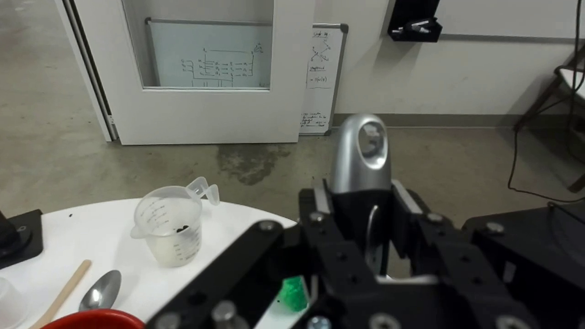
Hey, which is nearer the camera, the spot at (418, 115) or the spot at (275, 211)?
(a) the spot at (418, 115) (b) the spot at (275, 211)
b

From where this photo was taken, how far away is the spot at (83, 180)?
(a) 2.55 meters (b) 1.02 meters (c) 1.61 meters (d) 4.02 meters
c

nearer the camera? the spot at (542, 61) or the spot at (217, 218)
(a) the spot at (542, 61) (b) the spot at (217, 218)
b

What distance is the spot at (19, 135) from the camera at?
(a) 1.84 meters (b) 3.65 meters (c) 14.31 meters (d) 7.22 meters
a

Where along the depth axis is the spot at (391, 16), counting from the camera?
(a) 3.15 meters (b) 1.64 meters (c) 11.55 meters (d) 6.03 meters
b

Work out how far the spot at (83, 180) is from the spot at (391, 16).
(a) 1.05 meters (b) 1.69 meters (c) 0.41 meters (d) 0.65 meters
b

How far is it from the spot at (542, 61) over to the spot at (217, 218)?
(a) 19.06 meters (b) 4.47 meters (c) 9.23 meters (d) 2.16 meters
d

